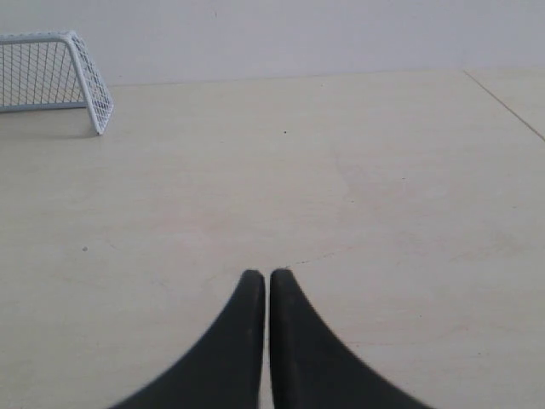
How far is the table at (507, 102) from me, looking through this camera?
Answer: 58.6 cm
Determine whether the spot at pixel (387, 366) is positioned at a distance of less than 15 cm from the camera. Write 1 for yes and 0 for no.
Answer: 0
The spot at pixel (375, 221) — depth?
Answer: 39.6 cm
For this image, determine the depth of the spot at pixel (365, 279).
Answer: 34.0 cm
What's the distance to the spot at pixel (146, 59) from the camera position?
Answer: 64.1 cm
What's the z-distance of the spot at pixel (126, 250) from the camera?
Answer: 37.4 cm
